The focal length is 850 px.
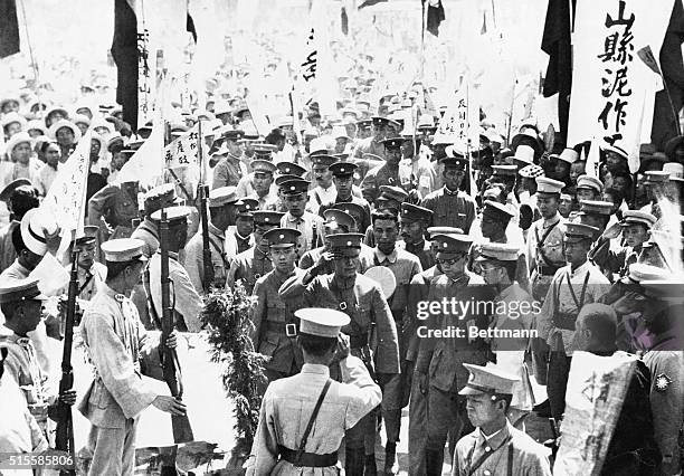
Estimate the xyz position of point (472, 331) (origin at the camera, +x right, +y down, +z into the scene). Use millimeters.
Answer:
(996, 714, 6508)

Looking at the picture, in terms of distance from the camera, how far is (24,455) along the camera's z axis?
428 cm

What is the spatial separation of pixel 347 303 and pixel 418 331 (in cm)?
65

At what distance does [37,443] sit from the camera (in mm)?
4645

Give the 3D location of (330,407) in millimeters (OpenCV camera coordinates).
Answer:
(-62, 894, 4492)

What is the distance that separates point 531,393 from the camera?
6215 millimetres

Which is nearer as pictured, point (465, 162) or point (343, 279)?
point (343, 279)

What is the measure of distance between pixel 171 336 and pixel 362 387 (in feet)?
6.31

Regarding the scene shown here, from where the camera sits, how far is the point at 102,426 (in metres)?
5.69

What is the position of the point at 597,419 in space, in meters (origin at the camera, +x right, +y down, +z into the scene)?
(1.13, 0.80, 3.76)

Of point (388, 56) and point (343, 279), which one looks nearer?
point (343, 279)

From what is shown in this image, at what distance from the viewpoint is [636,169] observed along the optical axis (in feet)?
27.7

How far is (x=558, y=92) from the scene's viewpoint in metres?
11.2

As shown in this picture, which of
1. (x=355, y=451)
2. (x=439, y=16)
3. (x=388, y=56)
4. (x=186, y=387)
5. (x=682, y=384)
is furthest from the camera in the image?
(x=388, y=56)

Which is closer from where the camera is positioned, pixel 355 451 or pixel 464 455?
pixel 464 455

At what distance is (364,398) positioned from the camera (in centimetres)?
460

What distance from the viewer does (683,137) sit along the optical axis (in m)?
10.1

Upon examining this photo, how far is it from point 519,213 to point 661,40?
3.08m

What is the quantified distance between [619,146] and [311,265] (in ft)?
10.5

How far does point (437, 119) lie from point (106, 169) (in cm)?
1034

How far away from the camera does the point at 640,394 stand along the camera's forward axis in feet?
16.0

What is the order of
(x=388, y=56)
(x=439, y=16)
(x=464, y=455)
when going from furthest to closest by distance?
(x=388, y=56) → (x=439, y=16) → (x=464, y=455)

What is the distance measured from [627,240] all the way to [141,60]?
551cm
